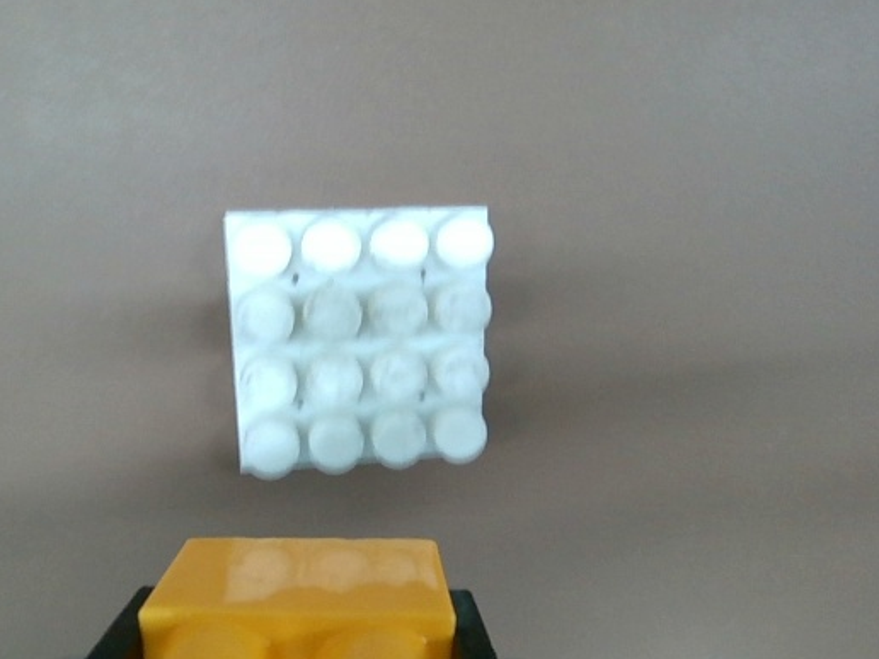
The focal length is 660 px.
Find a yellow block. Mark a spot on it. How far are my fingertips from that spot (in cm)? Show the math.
Where the fingertips would meet: pixel (304, 617), depth ≈ 16.4 cm
Yellow block: pixel (309, 646), depth ≈ 12.4 cm
Forward = object depth - fingertip depth = 12.4 - 16.4 = -4.0 cm
Right of the fingertips ≈ 0.3 cm
Down from the fingertips ≈ -1.0 cm
Total distance = √(forward² + right² + down²) = √((-4.0)² + 0.3² + (-1.0)²) = 4.1 cm
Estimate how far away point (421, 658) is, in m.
0.120
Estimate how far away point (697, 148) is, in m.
0.339
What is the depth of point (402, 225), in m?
0.312
